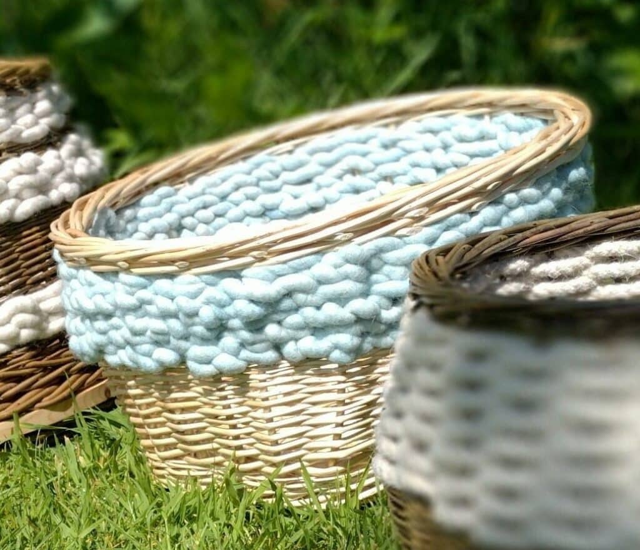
<question>Q: distance between the wicker basket @ (289, 386) and the basket rim @ (339, 218) in cm?</question>
<answer>It comes to 14.0 cm.</answer>
<question>Give the depth of the basket rim @ (339, 218) relative to the camera. Give it in cm.</question>
<answer>112.8 cm from the camera.</answer>
<question>Tell me the distance from the viewpoint to the wicker basket @ (289, 386). Give it in cm.</question>
<answer>Approximately 117.5 cm.</answer>
